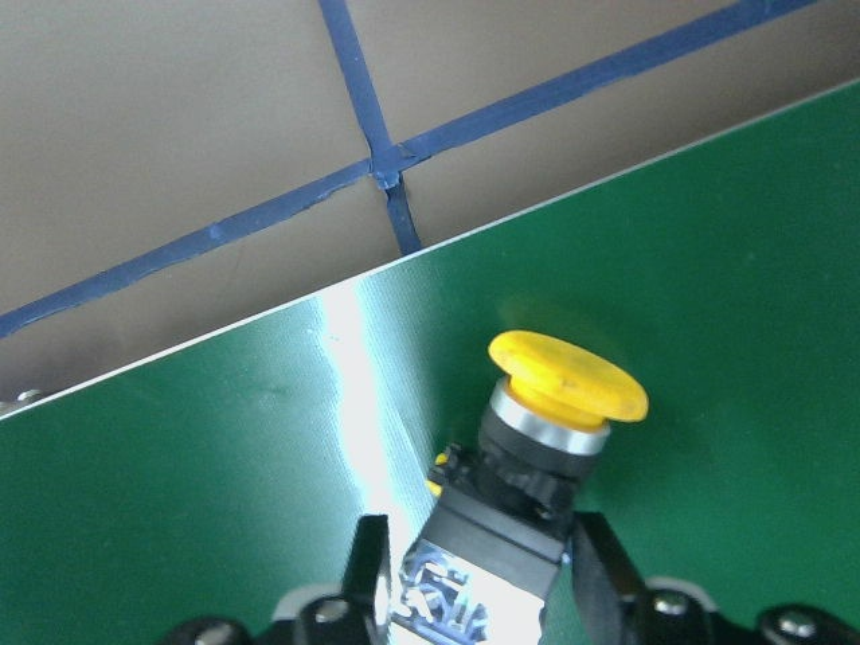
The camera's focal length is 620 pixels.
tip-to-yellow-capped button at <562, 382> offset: right by 0.019 metres, then up by 0.046 metres, then back by 0.007 metres
